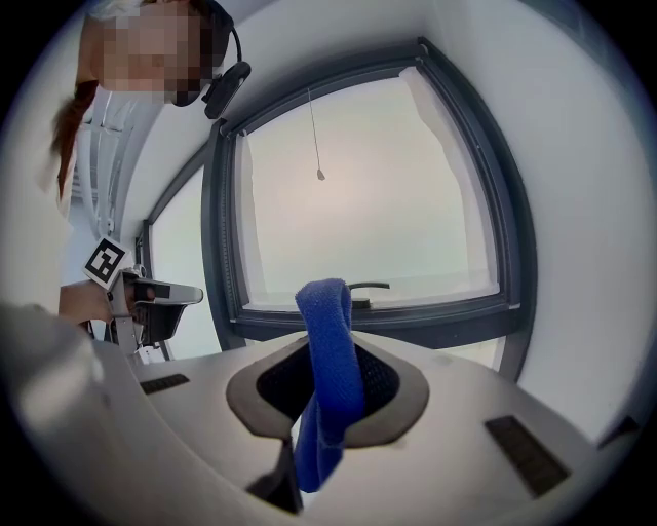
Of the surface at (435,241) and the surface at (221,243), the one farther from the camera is the surface at (221,243).
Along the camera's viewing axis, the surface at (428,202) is 0.329 m out.
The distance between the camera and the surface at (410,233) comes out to 0.351 m.
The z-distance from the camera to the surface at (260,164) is 0.511 m.
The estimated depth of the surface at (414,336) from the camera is 0.294 m.
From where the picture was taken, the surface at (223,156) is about 0.487 m away.
